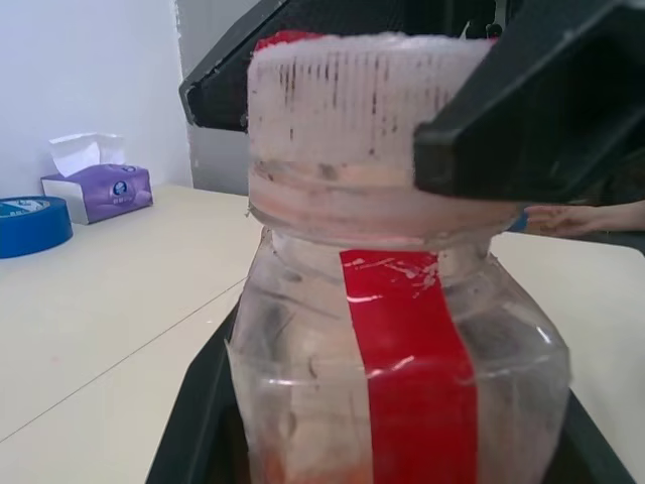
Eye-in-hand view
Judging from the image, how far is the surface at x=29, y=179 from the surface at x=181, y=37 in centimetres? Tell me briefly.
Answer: ~39.8 cm
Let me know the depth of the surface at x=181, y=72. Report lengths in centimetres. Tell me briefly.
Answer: Somewhere near 79.5 cm.
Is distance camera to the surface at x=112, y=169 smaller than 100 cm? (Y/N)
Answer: Y
